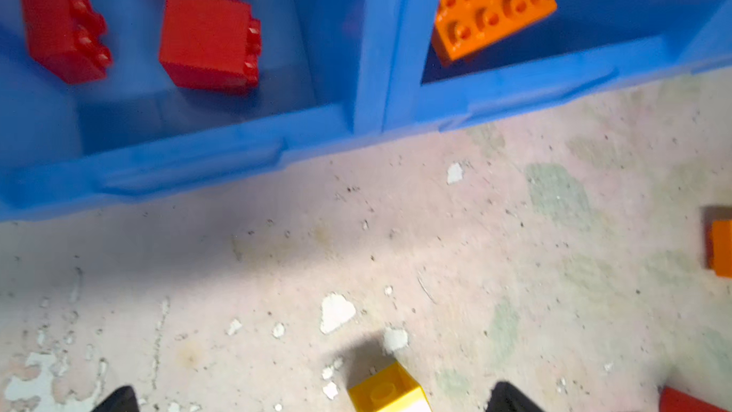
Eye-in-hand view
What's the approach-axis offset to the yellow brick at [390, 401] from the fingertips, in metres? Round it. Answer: 0.04 metres
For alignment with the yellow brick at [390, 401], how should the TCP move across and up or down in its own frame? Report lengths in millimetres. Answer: 35 millimetres to the right, 67 millimetres down
